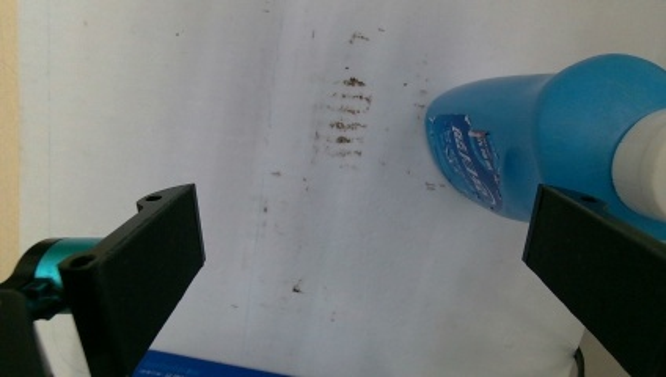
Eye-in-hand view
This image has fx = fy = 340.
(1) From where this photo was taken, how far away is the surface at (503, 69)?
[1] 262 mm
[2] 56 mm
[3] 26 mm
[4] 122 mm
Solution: [1] 262 mm
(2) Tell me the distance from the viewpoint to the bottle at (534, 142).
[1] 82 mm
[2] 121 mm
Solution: [2] 121 mm
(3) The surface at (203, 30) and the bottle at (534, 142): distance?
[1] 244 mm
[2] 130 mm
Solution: [1] 244 mm
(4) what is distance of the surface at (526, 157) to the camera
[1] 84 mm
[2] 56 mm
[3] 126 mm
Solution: [3] 126 mm
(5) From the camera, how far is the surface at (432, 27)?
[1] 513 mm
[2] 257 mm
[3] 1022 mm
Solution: [2] 257 mm
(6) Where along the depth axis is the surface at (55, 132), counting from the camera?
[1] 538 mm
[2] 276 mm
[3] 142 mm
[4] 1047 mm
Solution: [2] 276 mm
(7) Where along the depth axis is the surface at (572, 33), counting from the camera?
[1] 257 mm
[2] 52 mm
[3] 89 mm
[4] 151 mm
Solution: [1] 257 mm
